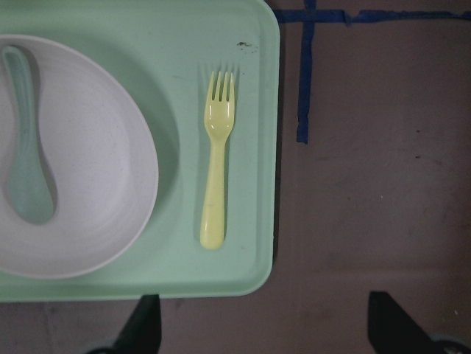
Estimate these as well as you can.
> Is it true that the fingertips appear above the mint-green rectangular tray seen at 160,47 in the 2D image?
nope
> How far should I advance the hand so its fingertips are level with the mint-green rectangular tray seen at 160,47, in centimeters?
around 13.3 cm
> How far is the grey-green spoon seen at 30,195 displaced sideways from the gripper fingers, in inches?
7.6 in left
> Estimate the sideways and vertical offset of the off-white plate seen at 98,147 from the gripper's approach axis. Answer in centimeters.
13.0 cm left and 6.7 cm up
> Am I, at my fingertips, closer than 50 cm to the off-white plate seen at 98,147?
yep
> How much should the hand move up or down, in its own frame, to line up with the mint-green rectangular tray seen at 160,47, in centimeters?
14.8 cm up
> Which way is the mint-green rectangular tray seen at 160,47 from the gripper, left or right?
left
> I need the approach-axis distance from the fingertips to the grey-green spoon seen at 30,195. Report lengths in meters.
around 0.144 m
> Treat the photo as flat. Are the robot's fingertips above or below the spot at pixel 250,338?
above
